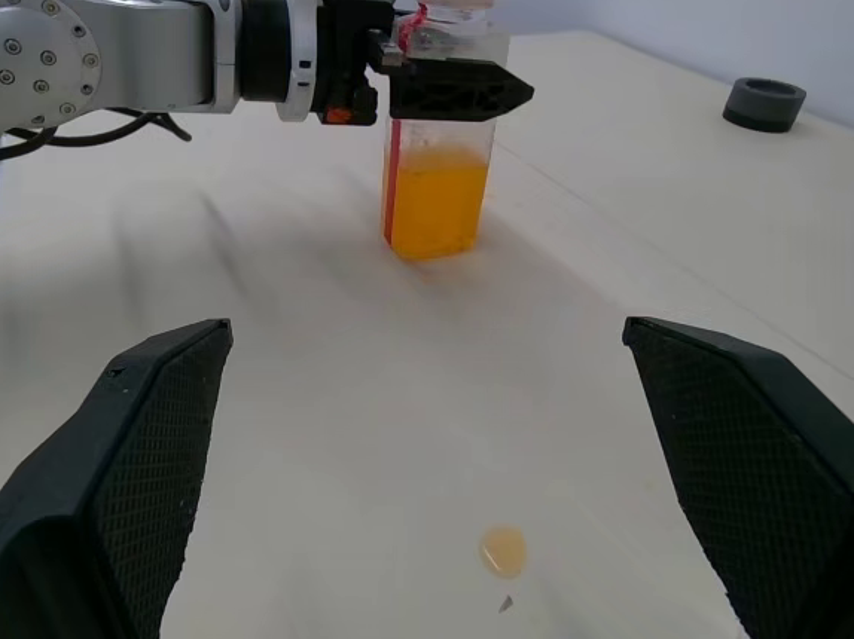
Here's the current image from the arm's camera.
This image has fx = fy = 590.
To fit around the small orange drop seen at (503, 550), the fingers should spread 1.5 cm.
In this image, the depth of the small orange drop seen at (503, 550) is roughly 20.1 cm.
